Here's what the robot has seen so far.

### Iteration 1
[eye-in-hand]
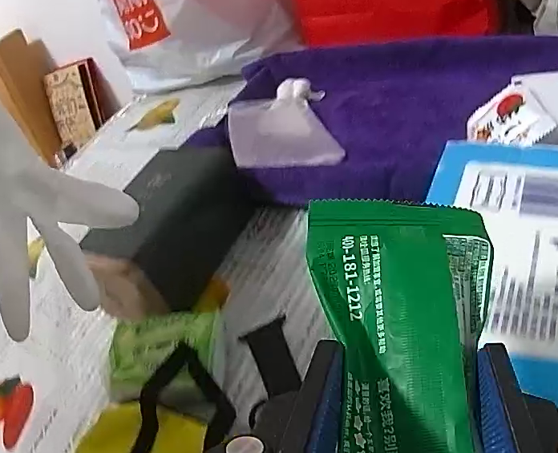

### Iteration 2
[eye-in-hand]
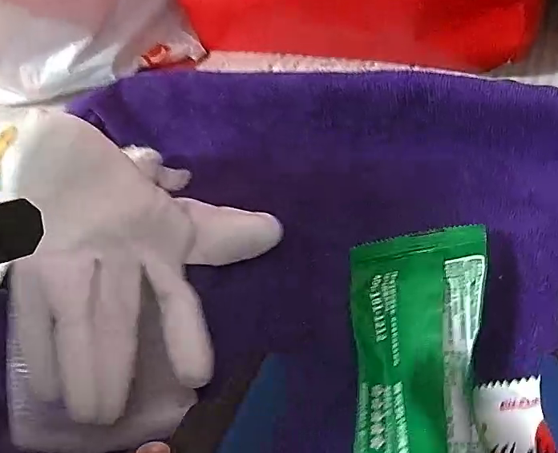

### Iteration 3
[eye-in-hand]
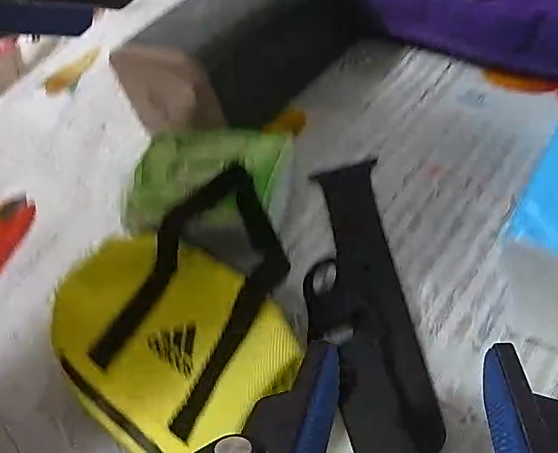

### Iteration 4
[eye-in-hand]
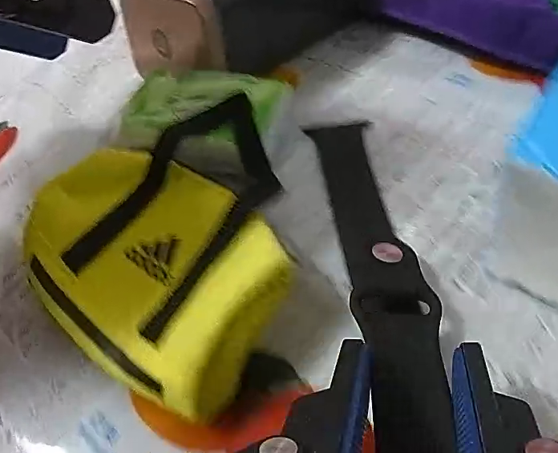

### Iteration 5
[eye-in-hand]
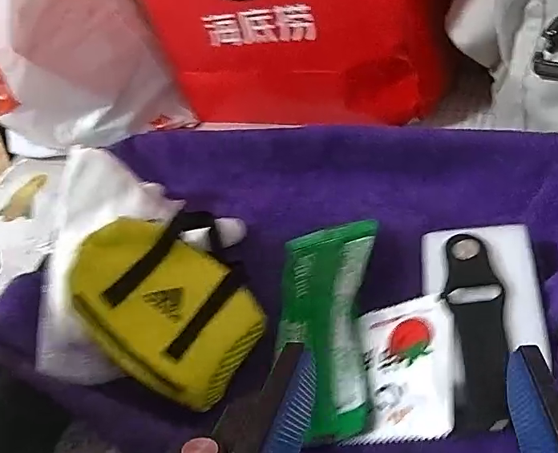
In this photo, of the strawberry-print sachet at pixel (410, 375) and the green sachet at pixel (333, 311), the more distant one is the green sachet.
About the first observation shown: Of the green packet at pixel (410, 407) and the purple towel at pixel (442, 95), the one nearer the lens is the green packet.
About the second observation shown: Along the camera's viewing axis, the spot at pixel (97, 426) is 7 inches out.
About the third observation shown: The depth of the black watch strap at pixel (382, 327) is 7 inches.
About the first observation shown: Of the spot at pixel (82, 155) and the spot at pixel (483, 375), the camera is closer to the spot at pixel (483, 375).
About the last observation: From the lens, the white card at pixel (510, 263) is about 8 inches away.
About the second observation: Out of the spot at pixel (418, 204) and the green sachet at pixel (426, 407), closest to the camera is the green sachet at pixel (426, 407).
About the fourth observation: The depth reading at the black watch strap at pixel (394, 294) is 5 inches.
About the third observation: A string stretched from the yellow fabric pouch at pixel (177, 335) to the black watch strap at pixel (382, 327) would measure 3 inches.
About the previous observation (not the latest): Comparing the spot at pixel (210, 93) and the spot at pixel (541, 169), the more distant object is the spot at pixel (210, 93).
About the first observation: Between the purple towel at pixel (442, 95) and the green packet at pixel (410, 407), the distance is 14 inches.
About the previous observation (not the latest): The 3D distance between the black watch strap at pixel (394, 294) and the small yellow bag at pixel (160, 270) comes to 3 inches.
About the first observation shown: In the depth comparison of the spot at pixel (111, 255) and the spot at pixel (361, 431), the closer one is the spot at pixel (361, 431).
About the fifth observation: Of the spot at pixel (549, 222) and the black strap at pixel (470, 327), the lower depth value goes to the black strap at pixel (470, 327).
